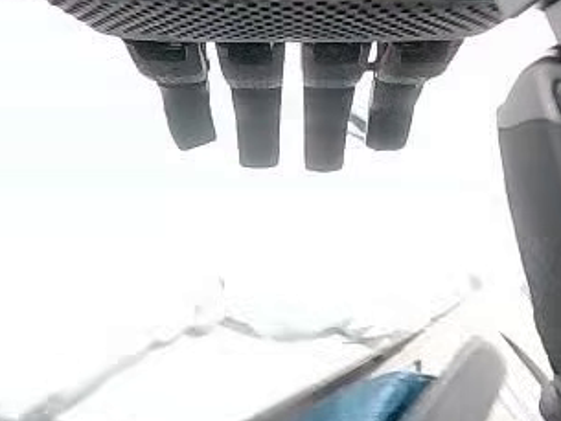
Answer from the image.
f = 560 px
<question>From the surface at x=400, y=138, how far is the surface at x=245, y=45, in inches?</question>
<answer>2.9</answer>
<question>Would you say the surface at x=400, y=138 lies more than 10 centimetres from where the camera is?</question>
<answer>yep</answer>
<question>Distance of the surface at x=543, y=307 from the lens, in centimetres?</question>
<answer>7.7</answer>
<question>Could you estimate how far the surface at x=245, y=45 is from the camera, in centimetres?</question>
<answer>11.8</answer>
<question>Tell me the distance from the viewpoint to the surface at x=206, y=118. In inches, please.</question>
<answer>6.2</answer>
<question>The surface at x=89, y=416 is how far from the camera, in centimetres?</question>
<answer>33.7</answer>
